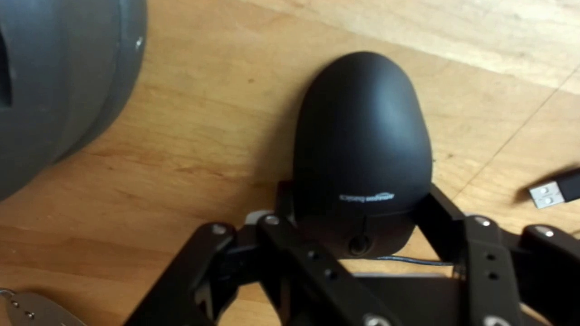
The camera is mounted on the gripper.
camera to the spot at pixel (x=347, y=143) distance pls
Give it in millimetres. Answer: 124 millimetres
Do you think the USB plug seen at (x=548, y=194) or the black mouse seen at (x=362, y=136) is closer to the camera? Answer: the black mouse
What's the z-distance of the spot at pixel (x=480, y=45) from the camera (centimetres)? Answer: 13.6 centimetres
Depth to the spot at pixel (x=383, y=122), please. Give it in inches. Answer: 4.8 inches
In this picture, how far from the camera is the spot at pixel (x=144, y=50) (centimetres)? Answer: 13.5 centimetres
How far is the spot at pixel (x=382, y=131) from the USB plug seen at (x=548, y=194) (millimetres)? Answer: 110 millimetres
